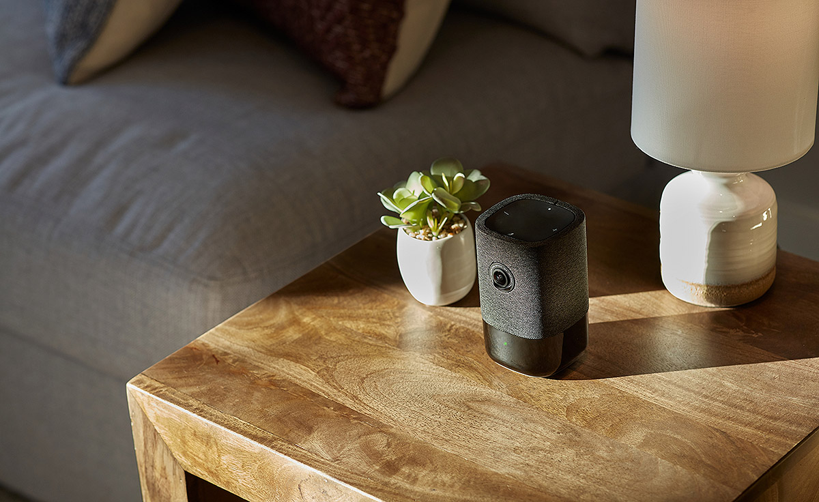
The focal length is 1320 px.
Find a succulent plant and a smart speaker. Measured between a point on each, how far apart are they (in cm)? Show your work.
Succulent plant: pixel (433, 196), depth ≈ 136.6 cm
Smart speaker: pixel (534, 282), depth ≈ 126.2 cm
Difference across the image ≈ 12.8 cm
Depth difference = 136.6 - 126.2 = 10.4 cm
Total distance = √(difference across the image² + depth difference²) = √(12.8² + 10.4²) = 16.5 cm
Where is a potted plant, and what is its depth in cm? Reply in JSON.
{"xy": [435, 229], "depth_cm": 140.6}
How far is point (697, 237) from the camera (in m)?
1.388
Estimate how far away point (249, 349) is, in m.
1.389
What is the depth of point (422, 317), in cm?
143.0
